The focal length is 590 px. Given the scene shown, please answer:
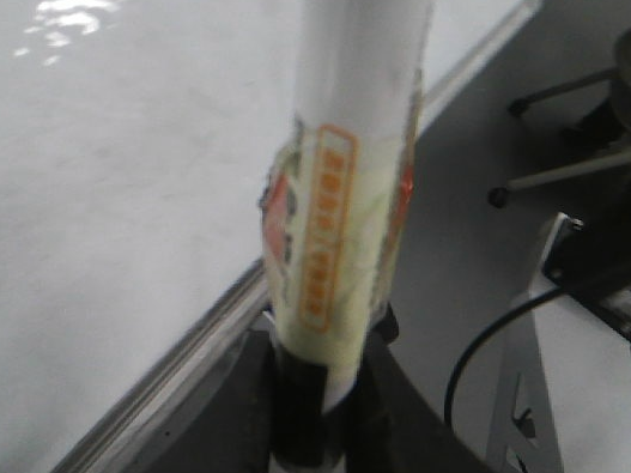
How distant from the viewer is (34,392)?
174 mm

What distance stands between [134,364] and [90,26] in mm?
109

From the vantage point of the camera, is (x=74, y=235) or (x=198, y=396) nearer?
(x=74, y=235)

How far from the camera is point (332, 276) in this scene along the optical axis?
85mm

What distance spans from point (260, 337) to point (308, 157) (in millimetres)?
45

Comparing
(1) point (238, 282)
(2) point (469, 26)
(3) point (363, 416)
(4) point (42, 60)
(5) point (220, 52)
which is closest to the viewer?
(3) point (363, 416)

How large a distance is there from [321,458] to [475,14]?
1.272 ft

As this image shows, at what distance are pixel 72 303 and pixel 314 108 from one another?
13.4 centimetres

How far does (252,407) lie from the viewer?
0.085m

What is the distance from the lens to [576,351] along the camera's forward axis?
0.475 m

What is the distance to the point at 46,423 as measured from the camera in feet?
0.585

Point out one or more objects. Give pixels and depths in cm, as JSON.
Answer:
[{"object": "whiteboard", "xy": [89, 185], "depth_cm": 17.7}]

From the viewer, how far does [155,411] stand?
20.8 cm

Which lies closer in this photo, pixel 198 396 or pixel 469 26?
pixel 198 396

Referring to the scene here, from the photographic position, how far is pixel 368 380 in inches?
3.72

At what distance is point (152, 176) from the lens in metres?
0.196

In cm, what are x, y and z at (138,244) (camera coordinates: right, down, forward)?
(-5.9, 0.3, 19.6)

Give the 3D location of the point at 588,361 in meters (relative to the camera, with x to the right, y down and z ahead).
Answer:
(0.216, 0.098, 0.476)
